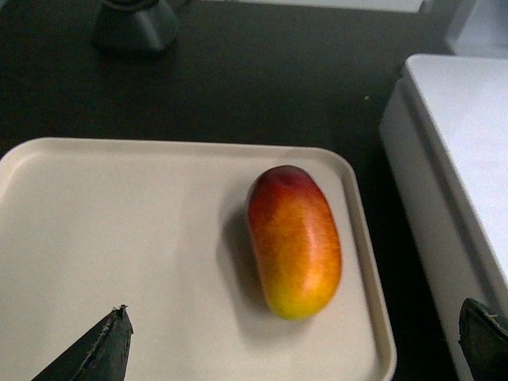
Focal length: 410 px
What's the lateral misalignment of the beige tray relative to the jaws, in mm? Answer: 141 millimeters left
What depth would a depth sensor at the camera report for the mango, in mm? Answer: 262 millimeters
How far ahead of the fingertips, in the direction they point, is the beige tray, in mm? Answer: 197 millimeters
